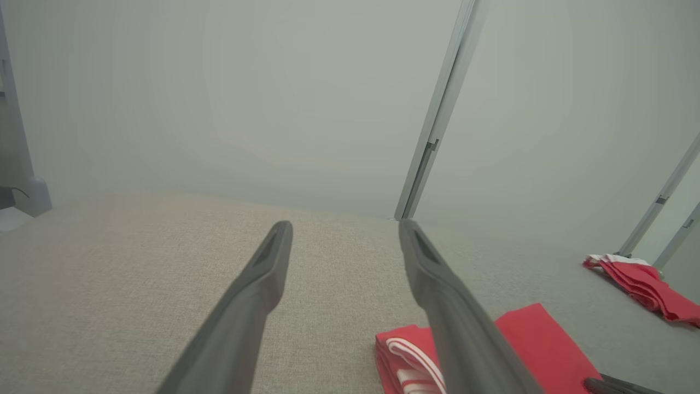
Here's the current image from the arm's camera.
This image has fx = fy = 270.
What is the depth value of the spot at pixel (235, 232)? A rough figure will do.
14 inches.
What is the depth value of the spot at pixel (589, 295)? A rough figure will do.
16 inches.
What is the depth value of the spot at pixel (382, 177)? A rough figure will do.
30 inches.
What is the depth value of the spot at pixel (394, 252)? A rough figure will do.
15 inches.
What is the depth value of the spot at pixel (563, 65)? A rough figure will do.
28 inches.
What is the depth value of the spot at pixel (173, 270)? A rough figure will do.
11 inches.
